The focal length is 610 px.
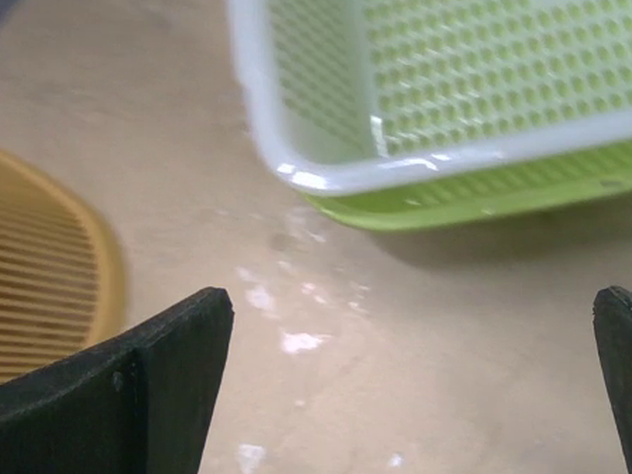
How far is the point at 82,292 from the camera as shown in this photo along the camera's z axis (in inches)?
14.83

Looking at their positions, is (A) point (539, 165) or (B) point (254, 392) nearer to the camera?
(A) point (539, 165)

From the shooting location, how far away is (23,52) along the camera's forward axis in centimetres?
47.2

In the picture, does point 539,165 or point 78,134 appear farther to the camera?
point 78,134

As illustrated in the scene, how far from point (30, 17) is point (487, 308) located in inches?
15.28

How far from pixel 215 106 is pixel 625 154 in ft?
0.88

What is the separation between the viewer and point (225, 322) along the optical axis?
0.496 feet

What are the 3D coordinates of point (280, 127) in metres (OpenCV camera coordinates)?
(-0.015, -0.049, 0.278)

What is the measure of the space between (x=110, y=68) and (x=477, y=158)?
0.990 ft

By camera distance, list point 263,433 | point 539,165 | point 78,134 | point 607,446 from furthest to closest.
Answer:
1. point 78,134
2. point 263,433
3. point 607,446
4. point 539,165

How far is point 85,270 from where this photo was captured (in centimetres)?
38.0

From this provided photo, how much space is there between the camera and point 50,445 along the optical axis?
0.272ft

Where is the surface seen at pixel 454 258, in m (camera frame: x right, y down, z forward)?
(0.081, 0.013, 0.348)

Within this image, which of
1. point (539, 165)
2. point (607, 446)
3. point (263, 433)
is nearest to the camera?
point (539, 165)

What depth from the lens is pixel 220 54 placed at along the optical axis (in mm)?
424

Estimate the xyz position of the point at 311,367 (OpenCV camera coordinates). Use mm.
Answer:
(-2, 76, 360)

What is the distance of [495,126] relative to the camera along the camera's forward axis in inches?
13.63

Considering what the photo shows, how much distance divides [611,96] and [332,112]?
0.531 feet

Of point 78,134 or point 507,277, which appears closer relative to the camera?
point 507,277

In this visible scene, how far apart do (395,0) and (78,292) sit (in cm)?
26.0

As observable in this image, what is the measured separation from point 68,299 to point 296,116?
17.5cm

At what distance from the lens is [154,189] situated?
16.37 inches

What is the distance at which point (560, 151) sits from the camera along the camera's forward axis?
0.24 meters
